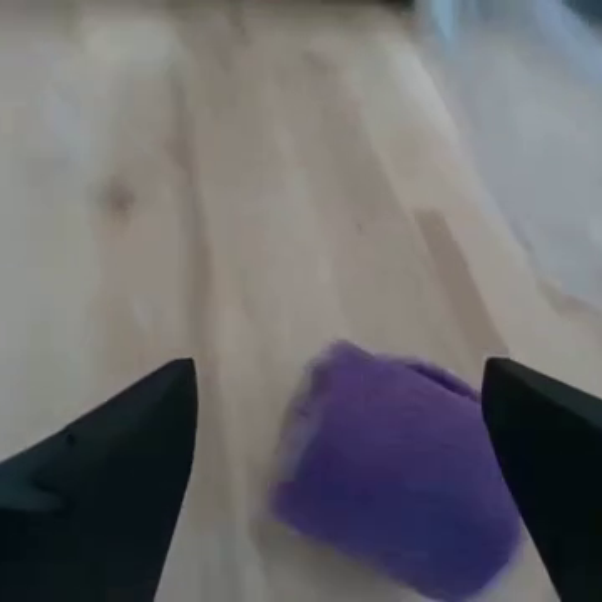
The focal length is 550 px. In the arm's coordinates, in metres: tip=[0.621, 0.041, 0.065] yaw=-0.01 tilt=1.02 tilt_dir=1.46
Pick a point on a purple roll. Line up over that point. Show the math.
Purple roll: at (392, 492)
Where the gripper would land: (318, 447)
Offset right in the picture ≈ 0.017 m
Offset up in the picture ≈ -0.010 m
Picture right, in the arm's axes = (cos(yaw), sin(yaw)) = (cos(-0.01), sin(-0.01)) = (1.000, -0.010)
Picture up, in the arm's axes = (-sin(yaw), cos(yaw)) = (0.010, 1.000)
Move = offset right × picture right + offset up × picture up = 0.017 × (1.000, -0.010) + (-0.010) × (0.010, 1.000) = (0.017, -0.010) m
Goal = tip + move = (0.621, 0.041) + (0.017, -0.010) = (0.638, 0.031) m
Distance to move = √(0.017² + (-0.010)²) = 0.01972 m
Lined up before moving (within 0.02 m)? 0.01972 < 0.02, so yes
